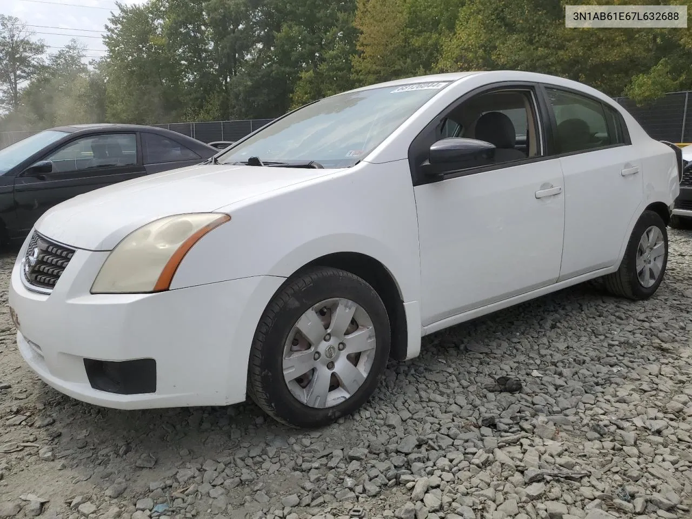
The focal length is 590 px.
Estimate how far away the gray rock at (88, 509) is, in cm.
212.9
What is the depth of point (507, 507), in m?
2.078
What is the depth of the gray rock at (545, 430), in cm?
258.8
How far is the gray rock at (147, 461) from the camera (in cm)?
241.8
